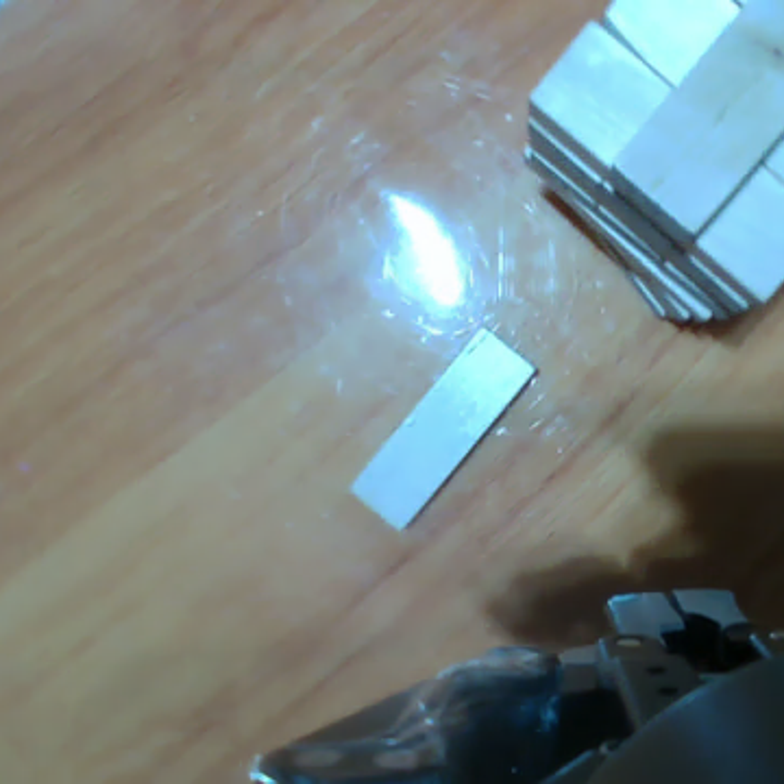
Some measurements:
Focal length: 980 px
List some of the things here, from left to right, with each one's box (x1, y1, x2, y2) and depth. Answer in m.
wooden block: [353, 331, 536, 529], 0.353 m
wooden block: [531, 22, 671, 172], 0.239 m

